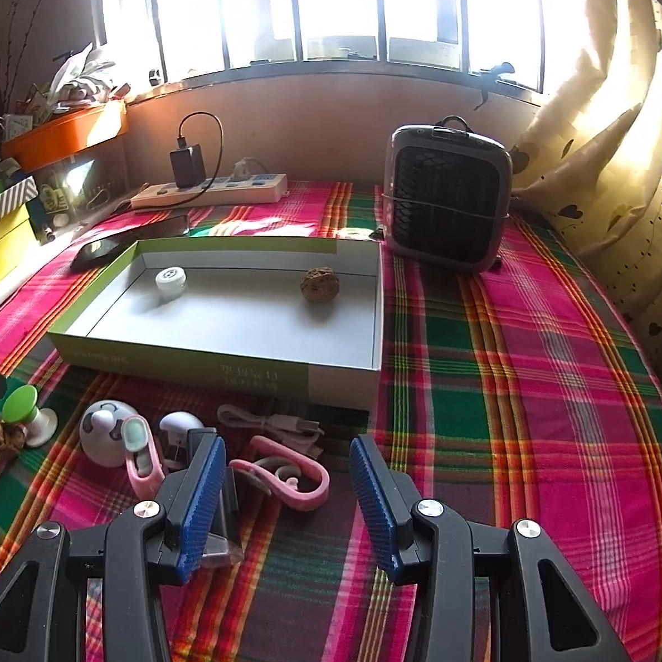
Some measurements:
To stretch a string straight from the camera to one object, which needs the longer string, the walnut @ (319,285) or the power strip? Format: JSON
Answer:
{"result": "the power strip"}
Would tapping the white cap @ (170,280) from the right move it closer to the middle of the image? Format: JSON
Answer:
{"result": "no"}
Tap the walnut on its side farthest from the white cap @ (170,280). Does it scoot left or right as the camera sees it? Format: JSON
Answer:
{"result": "left"}
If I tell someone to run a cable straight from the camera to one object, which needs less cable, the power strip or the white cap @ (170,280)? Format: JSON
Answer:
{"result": "the white cap"}
